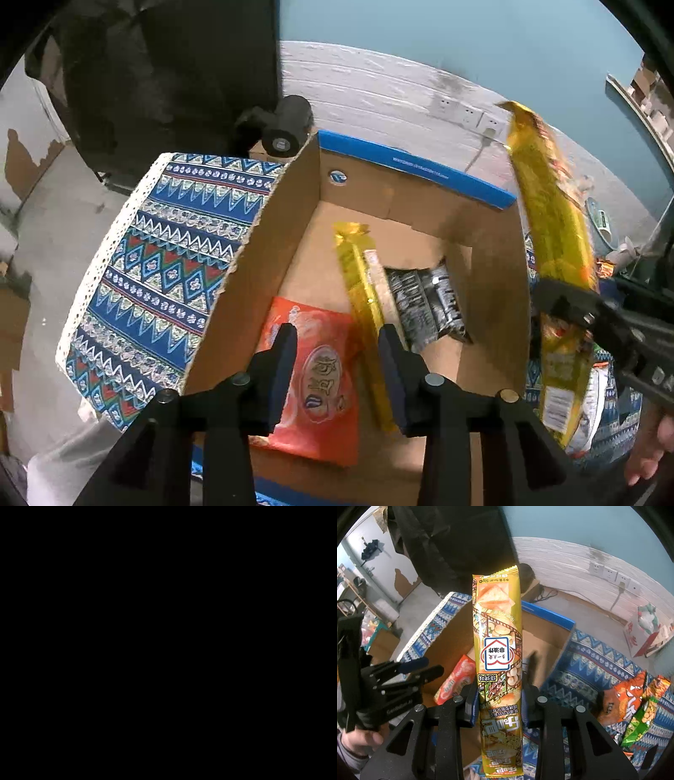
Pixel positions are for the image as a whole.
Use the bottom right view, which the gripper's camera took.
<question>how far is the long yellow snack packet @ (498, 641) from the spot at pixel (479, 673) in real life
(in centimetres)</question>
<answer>2.6</answer>
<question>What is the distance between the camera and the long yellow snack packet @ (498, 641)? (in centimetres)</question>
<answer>9.1</answer>
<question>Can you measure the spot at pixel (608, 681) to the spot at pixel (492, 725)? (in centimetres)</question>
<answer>27.9</answer>
